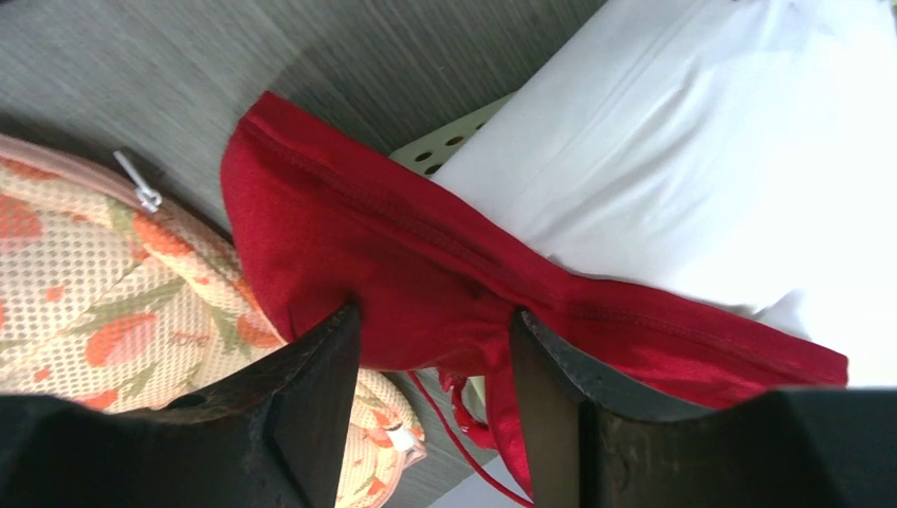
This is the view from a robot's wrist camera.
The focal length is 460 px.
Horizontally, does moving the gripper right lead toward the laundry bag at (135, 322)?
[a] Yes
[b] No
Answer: [b]
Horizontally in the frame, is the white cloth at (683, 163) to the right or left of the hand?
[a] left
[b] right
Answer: [b]
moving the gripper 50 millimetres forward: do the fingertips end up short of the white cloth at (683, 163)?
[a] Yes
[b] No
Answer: [b]
